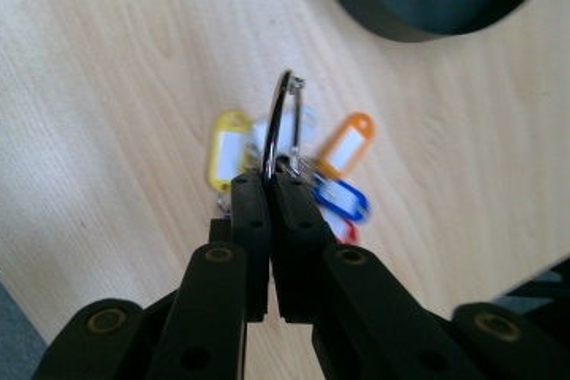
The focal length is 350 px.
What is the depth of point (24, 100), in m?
0.17
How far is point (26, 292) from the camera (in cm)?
19.4
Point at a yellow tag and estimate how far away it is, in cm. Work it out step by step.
Position in the image: (228, 155)
Edges: (224, 190), (235, 111)
Span in the image = sqrt((235 - 224)**2 + (190 - 111)**2) = 80 px
Physical span ~ 4.6 cm
Depth = focal length * physical span / span in the image = 350 * 4.6 / 80 = 20.1 cm
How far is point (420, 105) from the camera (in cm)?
23.0
